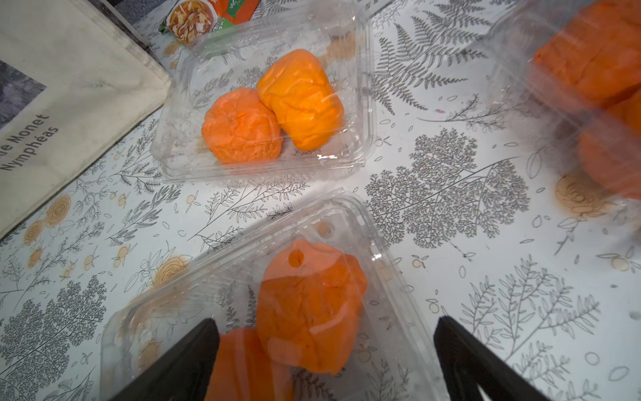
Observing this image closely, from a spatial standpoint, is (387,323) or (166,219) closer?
(387,323)

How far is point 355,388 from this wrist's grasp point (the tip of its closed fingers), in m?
0.088

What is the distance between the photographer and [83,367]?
206 millimetres

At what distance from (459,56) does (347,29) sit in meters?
0.121

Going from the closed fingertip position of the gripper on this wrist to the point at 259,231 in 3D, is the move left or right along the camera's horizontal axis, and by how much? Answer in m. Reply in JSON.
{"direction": "left", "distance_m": 0.058}

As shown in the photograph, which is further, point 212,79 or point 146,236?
point 212,79

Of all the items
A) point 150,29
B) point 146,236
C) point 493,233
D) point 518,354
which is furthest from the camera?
point 150,29

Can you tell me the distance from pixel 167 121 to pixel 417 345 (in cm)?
34.7

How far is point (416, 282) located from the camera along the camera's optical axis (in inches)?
6.27

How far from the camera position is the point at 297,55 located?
0.175m

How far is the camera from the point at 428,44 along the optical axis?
22.1cm

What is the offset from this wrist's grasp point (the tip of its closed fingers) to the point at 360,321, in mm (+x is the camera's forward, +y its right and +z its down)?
(65, 26, 31)

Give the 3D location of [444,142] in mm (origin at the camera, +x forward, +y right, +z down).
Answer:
(186, 99, -43)

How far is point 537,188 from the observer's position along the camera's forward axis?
0.520 feet

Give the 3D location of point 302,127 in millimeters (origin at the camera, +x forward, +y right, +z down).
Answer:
(170, -16, -51)

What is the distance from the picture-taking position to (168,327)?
0.197 meters

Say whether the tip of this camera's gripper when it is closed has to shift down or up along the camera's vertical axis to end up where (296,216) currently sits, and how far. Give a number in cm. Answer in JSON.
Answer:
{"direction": "up", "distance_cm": 3.6}

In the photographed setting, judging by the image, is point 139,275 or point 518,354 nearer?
point 518,354

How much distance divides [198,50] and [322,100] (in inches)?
9.96

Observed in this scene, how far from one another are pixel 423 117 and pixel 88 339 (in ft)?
1.202

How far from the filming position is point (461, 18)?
0.726ft

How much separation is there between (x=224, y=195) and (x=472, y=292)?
222 mm

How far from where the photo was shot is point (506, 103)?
0.183 meters

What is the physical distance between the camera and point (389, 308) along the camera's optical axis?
0.159 meters

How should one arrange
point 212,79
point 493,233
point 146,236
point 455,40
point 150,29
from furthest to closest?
1. point 150,29
2. point 212,79
3. point 146,236
4. point 455,40
5. point 493,233

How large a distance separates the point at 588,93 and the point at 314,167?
18.7 centimetres

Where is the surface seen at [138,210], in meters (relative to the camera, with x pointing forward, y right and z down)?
(0.251, -0.207, 0.012)
